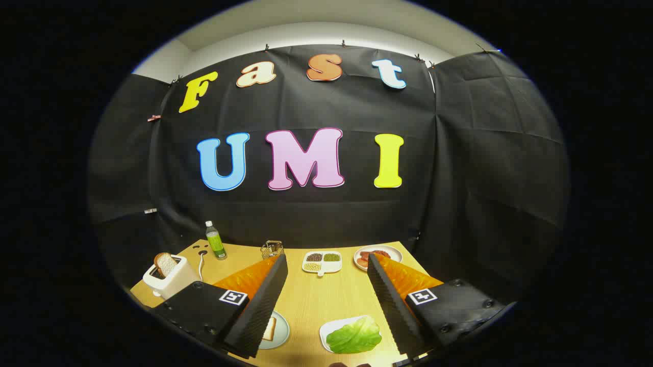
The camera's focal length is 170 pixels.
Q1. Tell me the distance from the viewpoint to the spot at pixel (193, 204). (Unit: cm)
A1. About 74.5 cm.

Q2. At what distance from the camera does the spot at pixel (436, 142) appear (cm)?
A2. It's about 80.5 cm away.

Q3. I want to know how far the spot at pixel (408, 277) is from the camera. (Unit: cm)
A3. Looks like 9.2 cm.

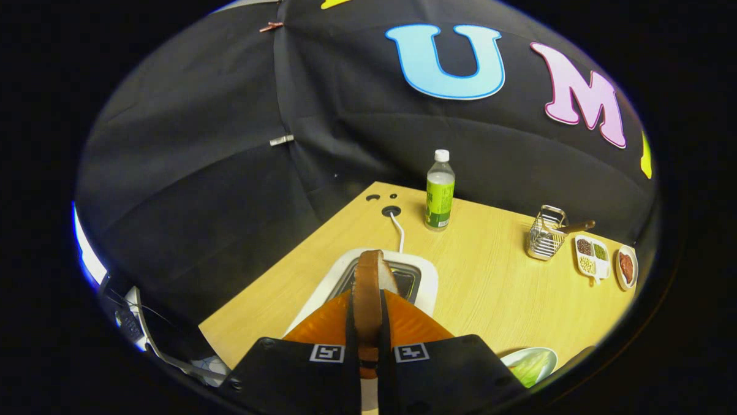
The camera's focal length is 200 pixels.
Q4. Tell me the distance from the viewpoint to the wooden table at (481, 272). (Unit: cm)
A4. About 34.7 cm.

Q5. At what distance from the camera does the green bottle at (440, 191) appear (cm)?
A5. It's about 41.8 cm away.

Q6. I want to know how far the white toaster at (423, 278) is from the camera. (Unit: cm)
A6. Looks like 18.8 cm.

